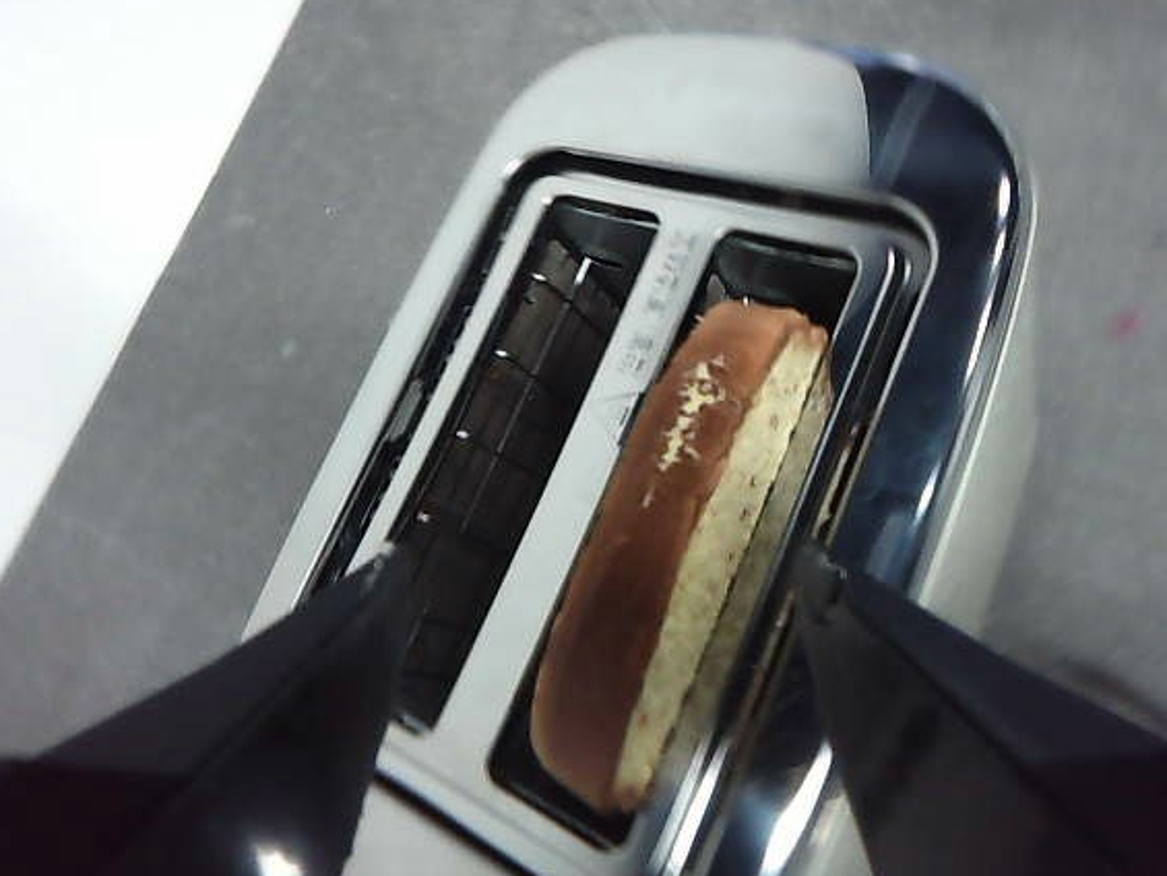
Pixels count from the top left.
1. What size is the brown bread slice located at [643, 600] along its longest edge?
~4 inches
